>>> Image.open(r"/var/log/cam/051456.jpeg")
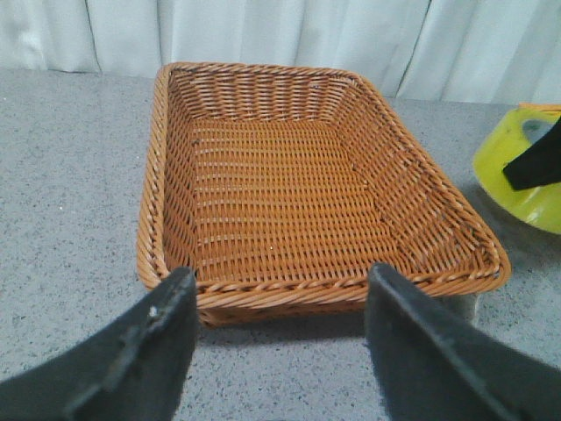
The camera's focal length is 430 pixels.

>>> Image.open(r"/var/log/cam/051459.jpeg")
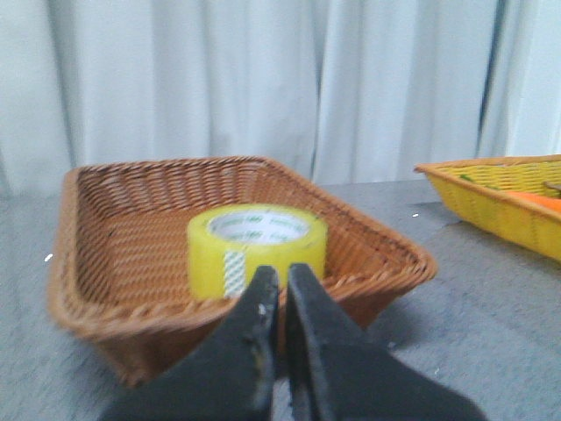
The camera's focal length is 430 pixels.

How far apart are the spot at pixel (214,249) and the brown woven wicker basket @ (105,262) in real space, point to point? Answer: 12 cm.
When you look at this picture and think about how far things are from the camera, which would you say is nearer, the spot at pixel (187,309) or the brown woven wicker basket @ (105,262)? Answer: The spot at pixel (187,309).
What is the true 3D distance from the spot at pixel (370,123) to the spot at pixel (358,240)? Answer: 42 cm.
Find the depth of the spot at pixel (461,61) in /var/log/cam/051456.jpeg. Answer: 67 cm.
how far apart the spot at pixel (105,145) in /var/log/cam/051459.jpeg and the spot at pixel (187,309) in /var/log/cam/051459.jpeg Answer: 43 cm.
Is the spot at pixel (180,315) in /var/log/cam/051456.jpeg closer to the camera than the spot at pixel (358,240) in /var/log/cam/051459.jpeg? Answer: Yes.
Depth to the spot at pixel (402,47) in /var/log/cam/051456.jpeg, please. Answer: 60 cm.
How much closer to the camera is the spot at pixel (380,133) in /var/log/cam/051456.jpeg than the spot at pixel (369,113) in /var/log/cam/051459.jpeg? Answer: 29 cm.
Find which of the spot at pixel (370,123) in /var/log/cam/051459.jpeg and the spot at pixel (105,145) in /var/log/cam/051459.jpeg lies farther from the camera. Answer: The spot at pixel (370,123) in /var/log/cam/051459.jpeg.
